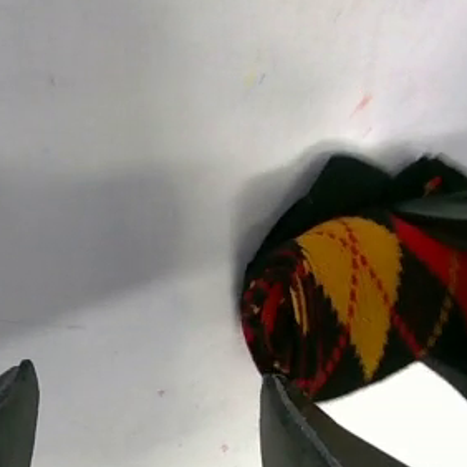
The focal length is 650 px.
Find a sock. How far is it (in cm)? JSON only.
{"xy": [355, 295], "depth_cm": 17.6}
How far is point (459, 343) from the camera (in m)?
0.195
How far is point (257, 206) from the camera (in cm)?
20.9
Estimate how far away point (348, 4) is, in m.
0.195
